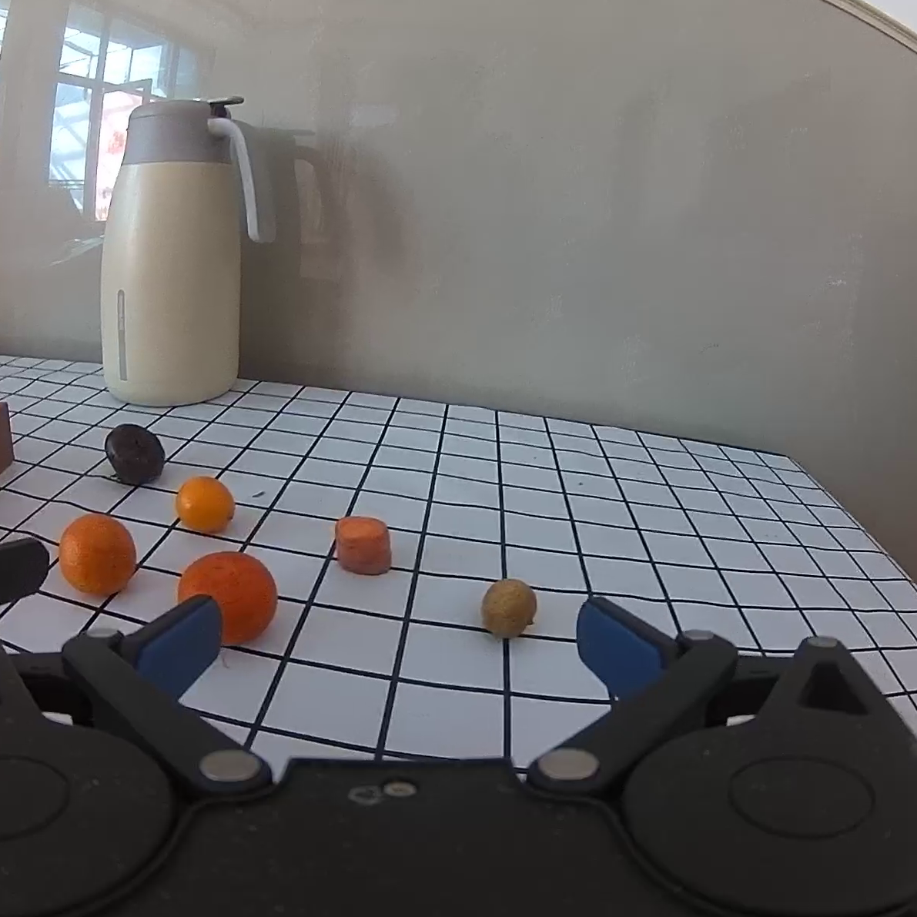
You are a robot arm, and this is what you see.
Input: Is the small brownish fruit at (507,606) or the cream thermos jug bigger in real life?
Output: The cream thermos jug.
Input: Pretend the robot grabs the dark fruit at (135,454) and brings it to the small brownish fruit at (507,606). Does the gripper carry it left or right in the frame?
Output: Right.
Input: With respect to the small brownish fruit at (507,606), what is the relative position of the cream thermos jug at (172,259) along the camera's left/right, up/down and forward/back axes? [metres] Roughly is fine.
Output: 0.24 m to the left, 0.24 m up and 0.18 m forward.
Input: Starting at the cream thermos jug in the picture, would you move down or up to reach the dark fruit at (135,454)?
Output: Down.
